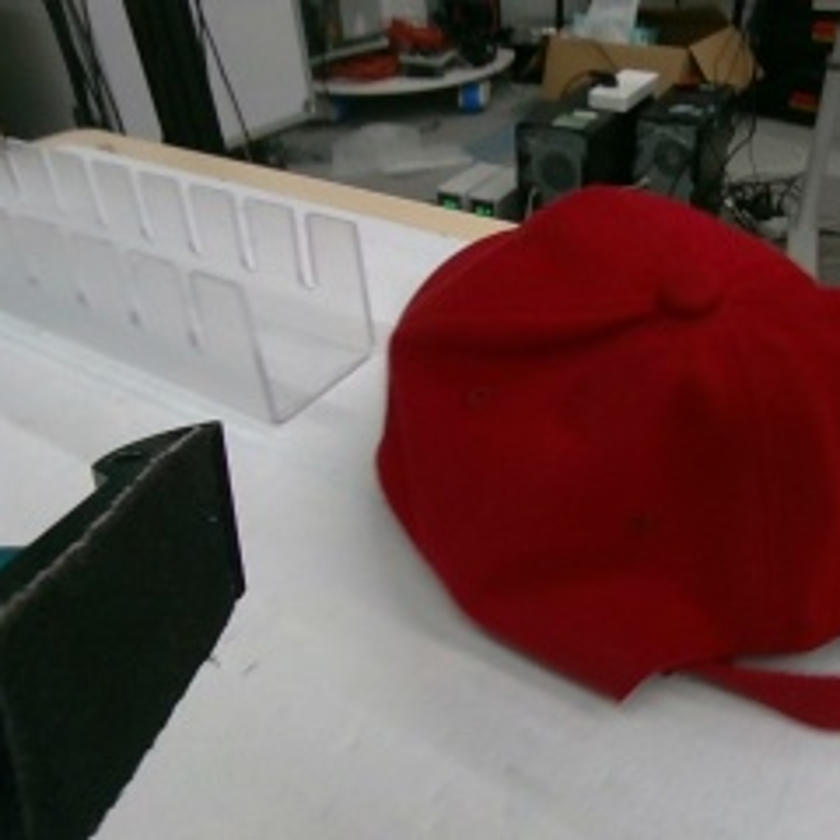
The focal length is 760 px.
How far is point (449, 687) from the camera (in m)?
0.221
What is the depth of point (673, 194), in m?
1.722
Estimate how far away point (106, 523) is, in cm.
6.6
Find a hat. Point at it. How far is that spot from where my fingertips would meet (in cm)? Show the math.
Where the fingertips would meet: at (574, 463), depth ≈ 11.2 cm
Hat: at (666, 453), depth ≈ 19.8 cm
Forward = object depth - fingertip depth = 19.8 - 11.2 = 8.6 cm
Right of the fingertips ≈ 3.1 cm
Down from the fingertips ≈ 0.2 cm
Straight-line distance = √(forward² + right² + down²) = √(8.6² + 3.1² + 0.2²) = 9.1 cm
